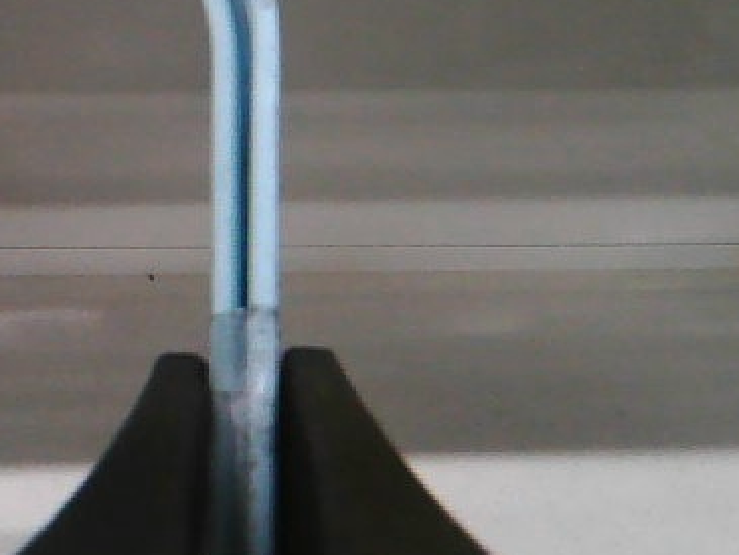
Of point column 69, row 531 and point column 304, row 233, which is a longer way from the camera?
point column 304, row 233
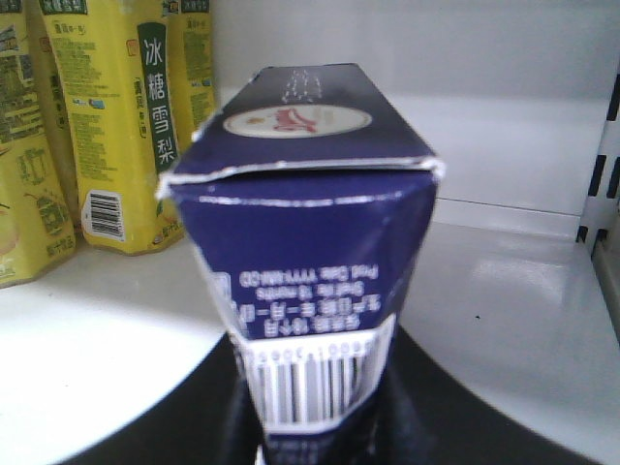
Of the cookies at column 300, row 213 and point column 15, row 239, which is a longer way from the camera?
point column 15, row 239
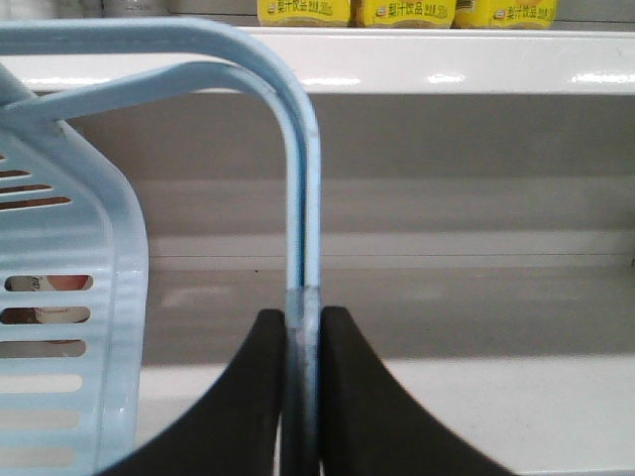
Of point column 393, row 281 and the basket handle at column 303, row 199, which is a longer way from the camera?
point column 393, row 281
